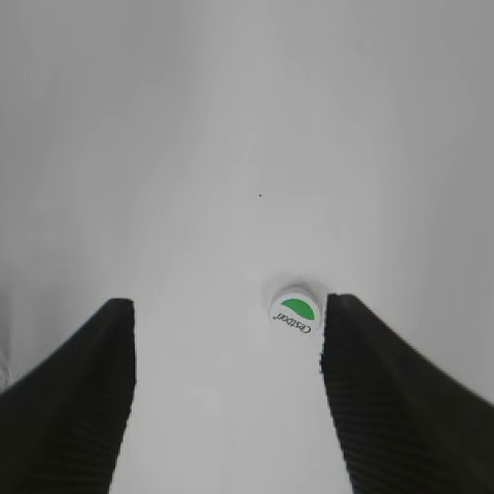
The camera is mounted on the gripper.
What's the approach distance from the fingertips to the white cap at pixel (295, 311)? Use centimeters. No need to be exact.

I'd say 16 centimeters.

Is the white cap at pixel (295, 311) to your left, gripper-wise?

No

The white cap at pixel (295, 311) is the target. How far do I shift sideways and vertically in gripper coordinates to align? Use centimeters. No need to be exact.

It's 4 centimeters right and 10 centimeters down in the gripper's frame.

